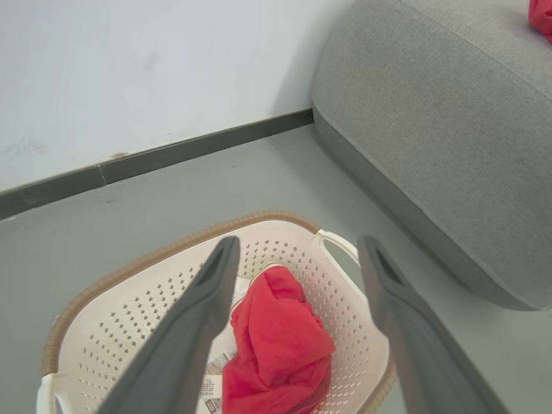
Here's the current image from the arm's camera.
How far is the clothing at x=275, y=351 from where the picture was taken?
Answer:
30.6 cm
Checking: how far is pixel x=5, y=326 from pixel x=277, y=324?
Answer:
31.8 cm
Is the distance from the camera to pixel x=177, y=11 greater than the distance to the basket at x=117, y=315?
Answer:
yes
How far is the clothing at x=275, y=351 away from the basket at x=117, y=315?
Answer:
15.7 cm
Camera distance of pixel x=300, y=205?
Answer:
55.4 cm
